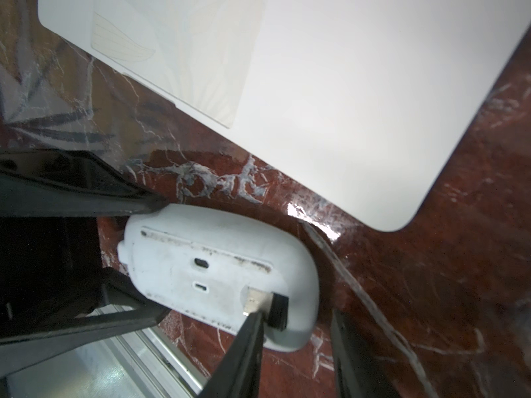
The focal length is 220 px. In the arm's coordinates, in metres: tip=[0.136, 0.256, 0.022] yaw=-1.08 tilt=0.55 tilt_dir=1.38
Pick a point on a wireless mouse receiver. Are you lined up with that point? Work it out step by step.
Wireless mouse receiver: pixel (266, 304)
Where the gripper would land: (298, 323)
Offset right in the picture ≈ -0.012 m
Offset up in the picture ≈ 0.009 m
Picture right, in the arm's axes = (cos(yaw), sin(yaw)) = (cos(-1.08), sin(-1.08)) = (0.471, -0.882)
Picture up, in the arm's axes = (-sin(yaw), cos(yaw)) = (0.882, 0.471)
Move = offset right × picture right + offset up × picture up = -0.012 × (0.471, -0.882) + 0.009 × (0.882, 0.471) = (0.002, 0.015) m
Target = tip + move = (0.136, 0.256) + (0.002, 0.015) = (0.138, 0.271) m
Length of the move = √(0.002² + 0.015²) = 0.015 m
Lined up (within 0.02 m)? 0.015 < 0.02, so yes
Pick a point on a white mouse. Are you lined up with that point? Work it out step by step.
White mouse: pixel (208, 272)
Where the gripper would land: (298, 323)
Offset right in the picture ≈ -0.041 m
Offset up in the picture ≈ 0.017 m
Picture right, in the arm's axes = (cos(yaw), sin(yaw)) = (cos(-1.08), sin(-1.08)) = (0.471, -0.882)
Picture up, in the arm's axes = (-sin(yaw), cos(yaw)) = (0.882, 0.471)
Move = offset right × picture right + offset up × picture up = -0.041 × (0.471, -0.882) + 0.017 × (0.882, 0.471) = (-0.004, 0.044) m
Target = tip + move = (0.136, 0.256) + (-0.004, 0.044) = (0.132, 0.300) m
Length of the move = √((-0.004)² + 0.044²) = 0.044 m
Lined up (within 0.02 m)? 0.044 ≥ 0.02, so no
